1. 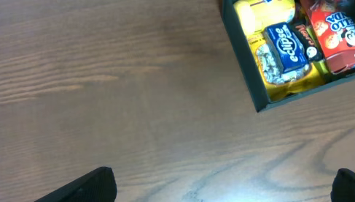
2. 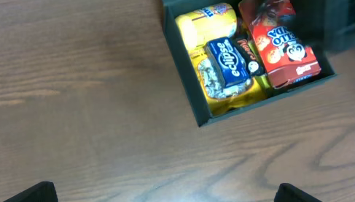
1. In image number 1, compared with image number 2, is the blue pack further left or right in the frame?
Right
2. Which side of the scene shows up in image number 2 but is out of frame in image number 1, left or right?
Right
